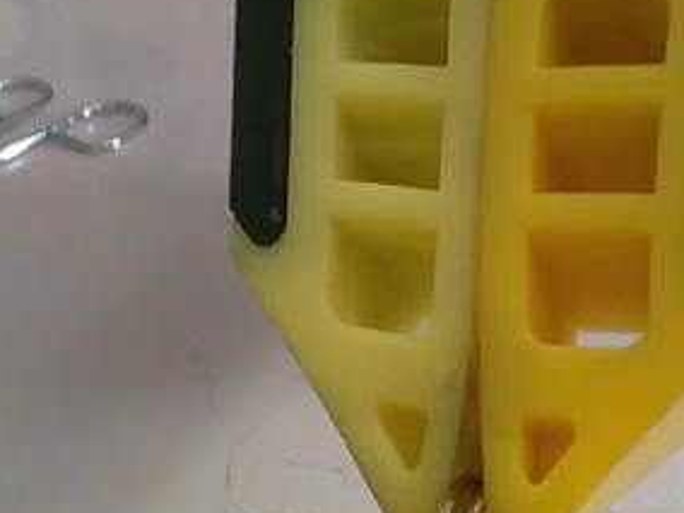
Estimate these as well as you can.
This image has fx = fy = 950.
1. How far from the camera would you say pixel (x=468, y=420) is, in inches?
Approximately 3.3in.
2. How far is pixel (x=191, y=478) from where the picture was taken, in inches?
Pixel (x=191, y=478) sits about 11.7in away.
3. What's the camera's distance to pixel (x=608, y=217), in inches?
I'd say 3.0in.
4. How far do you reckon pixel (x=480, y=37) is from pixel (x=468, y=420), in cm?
approx 3.4cm
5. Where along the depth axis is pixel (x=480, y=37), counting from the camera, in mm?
It's 82mm away.
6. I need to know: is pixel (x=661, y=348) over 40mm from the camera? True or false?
true
